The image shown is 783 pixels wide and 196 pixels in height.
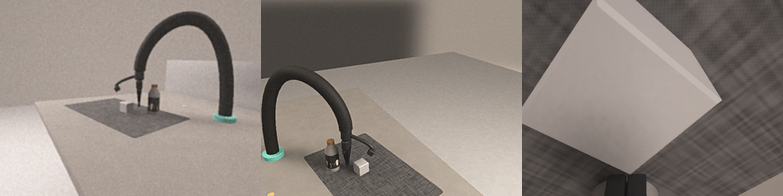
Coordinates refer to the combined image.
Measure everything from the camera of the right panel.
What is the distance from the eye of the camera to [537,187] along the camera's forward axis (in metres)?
0.152

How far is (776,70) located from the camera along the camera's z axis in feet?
0.363

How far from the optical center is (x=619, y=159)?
0.073 metres

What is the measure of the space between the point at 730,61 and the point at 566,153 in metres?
0.115

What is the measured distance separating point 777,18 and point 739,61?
25mm

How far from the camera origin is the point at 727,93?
11.7cm

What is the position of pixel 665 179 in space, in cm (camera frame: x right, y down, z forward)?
(1.0, 6.2, 15.7)

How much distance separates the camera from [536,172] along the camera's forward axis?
0.143m

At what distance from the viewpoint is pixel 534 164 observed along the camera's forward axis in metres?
0.138

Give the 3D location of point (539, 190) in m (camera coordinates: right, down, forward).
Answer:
(-0.086, 0.071, 0.155)

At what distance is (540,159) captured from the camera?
136mm

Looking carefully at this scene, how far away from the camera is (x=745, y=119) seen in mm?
129

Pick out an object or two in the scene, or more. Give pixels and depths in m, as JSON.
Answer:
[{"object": "block", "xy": [619, 85], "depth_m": 0.057}]
